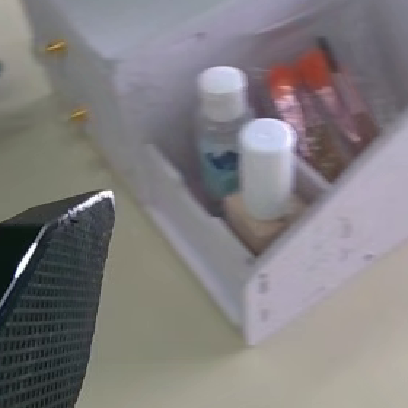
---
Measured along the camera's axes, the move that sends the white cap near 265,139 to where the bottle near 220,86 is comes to 2.4 cm left, 3.0 cm up and 3.7 cm forward.
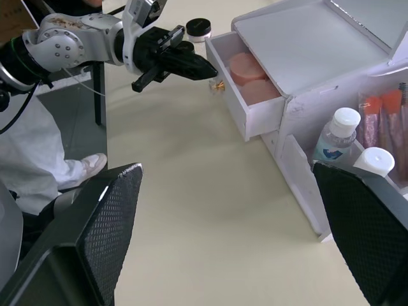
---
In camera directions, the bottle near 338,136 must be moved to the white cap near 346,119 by 0.4 cm right, 1.7 cm up and 0.8 cm back.
